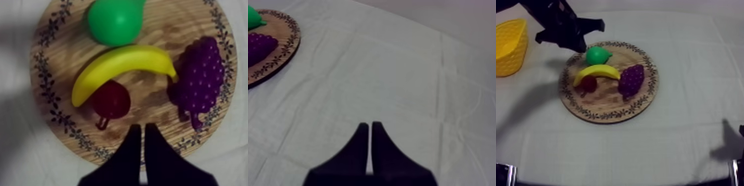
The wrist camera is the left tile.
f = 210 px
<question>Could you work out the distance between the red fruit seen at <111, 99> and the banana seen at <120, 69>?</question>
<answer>My estimate is 3.9 centimeters.</answer>
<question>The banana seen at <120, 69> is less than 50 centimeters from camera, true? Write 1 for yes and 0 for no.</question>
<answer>1</answer>
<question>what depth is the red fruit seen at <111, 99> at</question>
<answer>The depth is 26.5 centimeters.</answer>
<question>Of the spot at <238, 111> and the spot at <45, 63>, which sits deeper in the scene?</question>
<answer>That's the spot at <238, 111>.</answer>
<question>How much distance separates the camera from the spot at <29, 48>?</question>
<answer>Estimated at 28.0 centimeters.</answer>
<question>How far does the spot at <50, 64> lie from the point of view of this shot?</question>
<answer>About 27.9 centimeters from the camera.</answer>
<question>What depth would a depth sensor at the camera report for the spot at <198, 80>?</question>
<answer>27.2 centimeters from the camera.</answer>
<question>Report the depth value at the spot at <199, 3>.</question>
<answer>29.7 centimeters, roughly.</answer>
